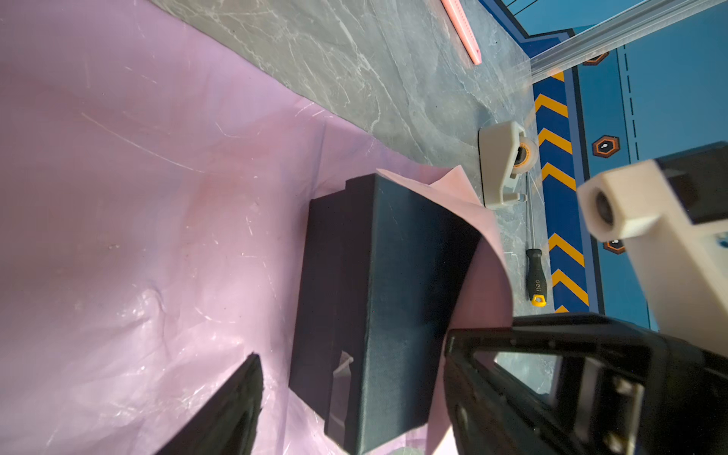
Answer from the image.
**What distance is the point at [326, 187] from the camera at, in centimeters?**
20.9 cm

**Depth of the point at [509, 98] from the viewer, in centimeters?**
49.5 cm

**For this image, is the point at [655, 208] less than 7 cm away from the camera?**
no

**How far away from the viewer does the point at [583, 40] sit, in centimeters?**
56.5 cm

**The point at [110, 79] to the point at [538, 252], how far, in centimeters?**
59.4 cm

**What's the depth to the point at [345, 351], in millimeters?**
135 mm

